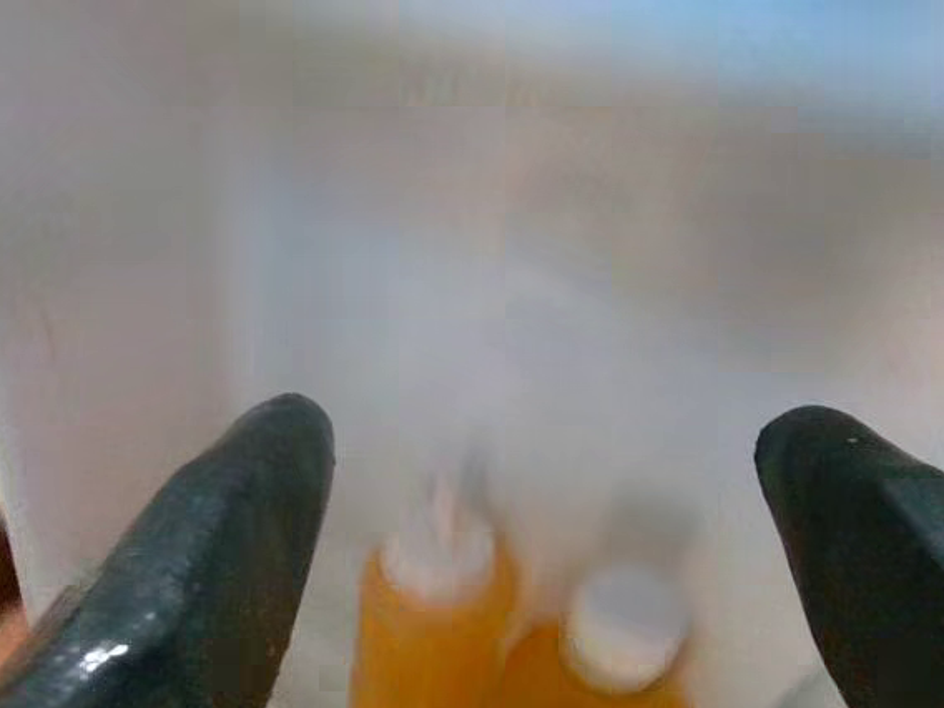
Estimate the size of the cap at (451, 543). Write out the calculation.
Actual size: about 3.3 cm
Opposite edges: (410, 594), (475, 516)
Size in the image = sqrt((475 - 410)^2 + (594 - 516)^2) = 102 px
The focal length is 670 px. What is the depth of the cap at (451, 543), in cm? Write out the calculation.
Distance = focal length * actual size / size in the image = 670 * 3.3 / 102 = 21.7 cm
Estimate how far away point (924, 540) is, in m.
0.064
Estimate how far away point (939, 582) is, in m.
0.061
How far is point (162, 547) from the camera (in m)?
0.061
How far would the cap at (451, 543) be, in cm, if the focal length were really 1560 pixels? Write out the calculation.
Distance = focal length * actual size / size in the image = 1560 * 3.3 / 102 = 50.5 cm
